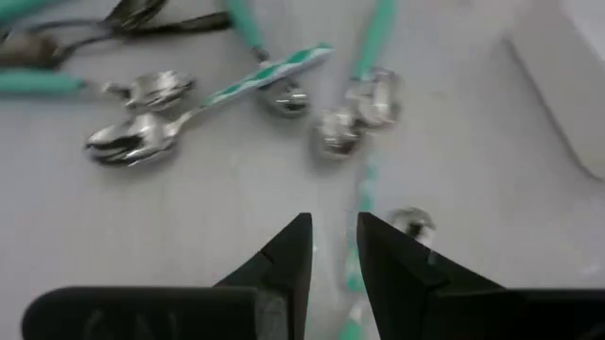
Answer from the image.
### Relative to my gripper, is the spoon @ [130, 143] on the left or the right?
Left for the spoon @ [130, 143].

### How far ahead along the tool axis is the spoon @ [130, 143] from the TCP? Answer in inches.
Still 3.9 in.

